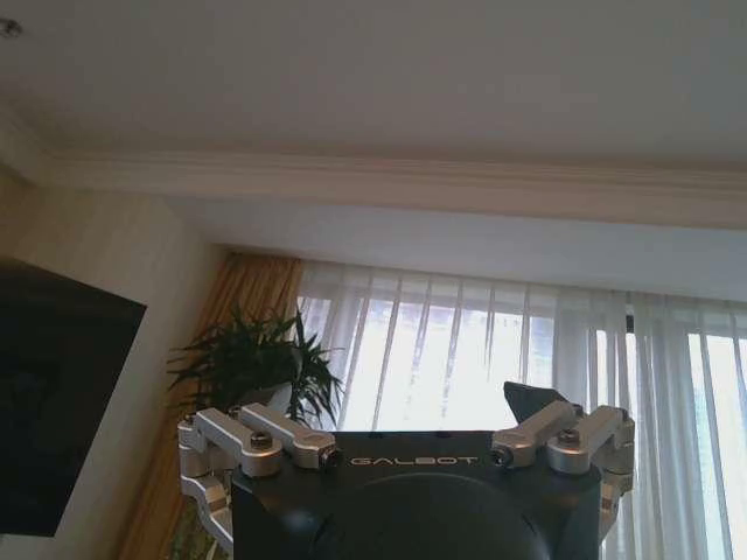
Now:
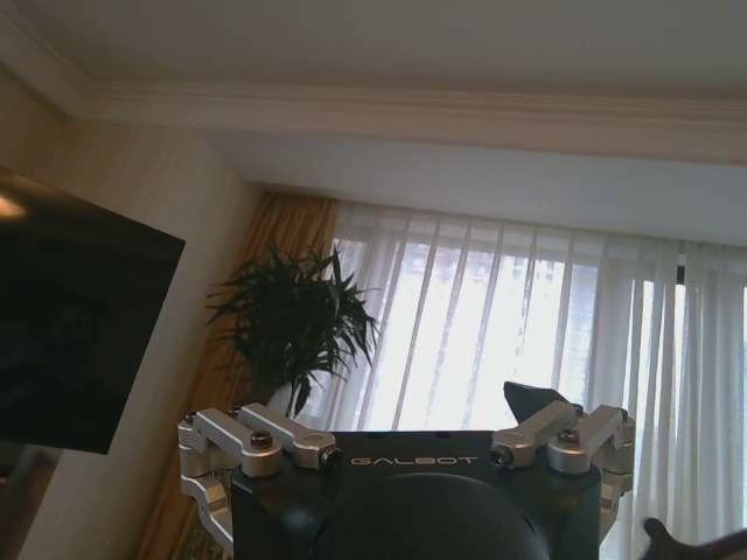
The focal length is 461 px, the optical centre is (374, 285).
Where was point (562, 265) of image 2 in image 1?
[519, 317]
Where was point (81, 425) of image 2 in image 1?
[26, 506]
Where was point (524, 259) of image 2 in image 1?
[484, 313]
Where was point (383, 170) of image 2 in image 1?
[344, 232]
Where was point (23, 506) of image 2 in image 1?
out of view
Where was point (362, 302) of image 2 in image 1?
[326, 362]
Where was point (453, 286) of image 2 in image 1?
[416, 341]
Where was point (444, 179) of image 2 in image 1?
[402, 239]
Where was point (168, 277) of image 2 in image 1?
[128, 343]
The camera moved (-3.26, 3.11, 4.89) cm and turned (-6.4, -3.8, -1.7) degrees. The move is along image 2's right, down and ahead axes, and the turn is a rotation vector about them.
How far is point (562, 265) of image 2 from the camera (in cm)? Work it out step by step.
Match in image 1: (519, 317)
Lens distortion: small
Without the rotation = (519, 317) rotated by (6.4, 3.8, 1.7) degrees = (553, 270)
Disparity in x = 553 − 562 = -9 px, too small to triangulate
Depth by eye ≈ 256.6 cm
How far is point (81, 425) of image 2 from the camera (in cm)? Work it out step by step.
Match in image 1: (26, 506)
Lens distortion: small
Without the rotation = (26, 506) rotated by (6.4, 3.8, 1.7) degrees = (80, 429)
Disparity in y = 429 − 425 = 4 px, too small to triangulate
Depth by eye ≈ 176.9 cm
